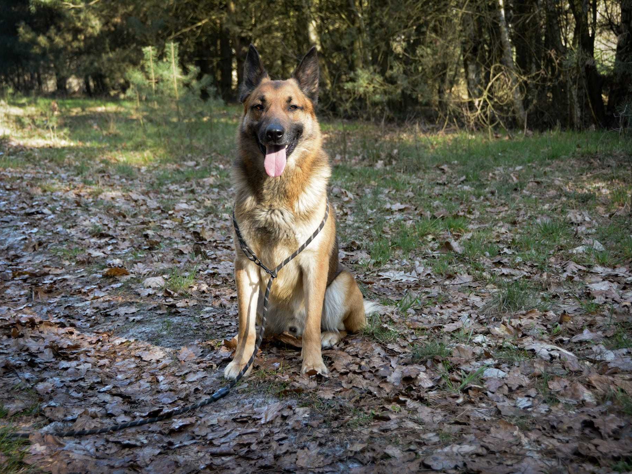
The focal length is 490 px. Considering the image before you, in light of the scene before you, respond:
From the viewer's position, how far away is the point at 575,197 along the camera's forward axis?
725cm

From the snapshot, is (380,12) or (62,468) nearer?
(62,468)

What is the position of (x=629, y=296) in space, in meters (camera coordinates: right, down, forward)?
(2.74, 0.52, 4.25)

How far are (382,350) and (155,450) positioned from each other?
182cm

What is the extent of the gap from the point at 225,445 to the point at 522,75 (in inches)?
491

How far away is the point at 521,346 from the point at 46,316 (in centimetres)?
430

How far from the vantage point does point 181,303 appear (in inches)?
196

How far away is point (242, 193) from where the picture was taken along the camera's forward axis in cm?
381

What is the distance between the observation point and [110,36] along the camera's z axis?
2166 cm

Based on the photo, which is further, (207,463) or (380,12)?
(380,12)

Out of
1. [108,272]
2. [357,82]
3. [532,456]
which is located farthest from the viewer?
[357,82]

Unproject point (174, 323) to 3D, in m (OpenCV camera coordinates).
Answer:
(-1.33, 0.82, 4.60)

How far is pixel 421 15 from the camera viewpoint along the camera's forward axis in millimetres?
13102

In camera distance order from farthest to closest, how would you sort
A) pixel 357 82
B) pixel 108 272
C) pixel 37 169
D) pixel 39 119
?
pixel 39 119, pixel 357 82, pixel 37 169, pixel 108 272

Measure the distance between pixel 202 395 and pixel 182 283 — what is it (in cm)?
200

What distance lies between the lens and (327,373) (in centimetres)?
360

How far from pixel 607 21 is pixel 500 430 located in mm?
11448

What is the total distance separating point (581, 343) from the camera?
141 inches

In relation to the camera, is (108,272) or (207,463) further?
(108,272)

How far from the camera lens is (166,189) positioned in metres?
9.36

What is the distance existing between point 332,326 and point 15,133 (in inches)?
559

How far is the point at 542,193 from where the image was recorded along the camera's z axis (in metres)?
7.73

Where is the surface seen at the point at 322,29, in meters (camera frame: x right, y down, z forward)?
(0.21, -7.33, 17.19)
